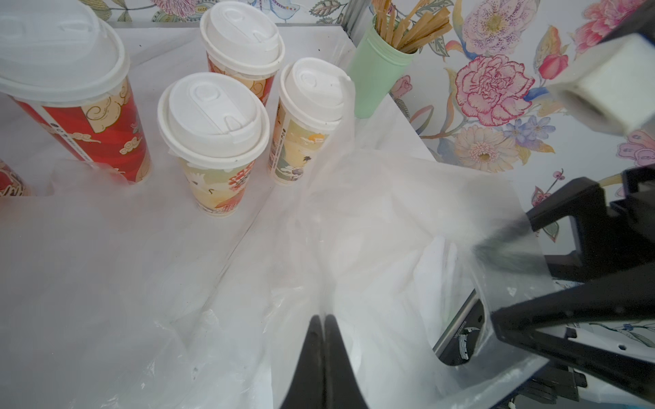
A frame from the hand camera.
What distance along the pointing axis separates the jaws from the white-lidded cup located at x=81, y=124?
137 mm.
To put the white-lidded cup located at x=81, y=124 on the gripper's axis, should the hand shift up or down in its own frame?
Up.
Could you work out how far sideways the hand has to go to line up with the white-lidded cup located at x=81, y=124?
Left: 205 mm.
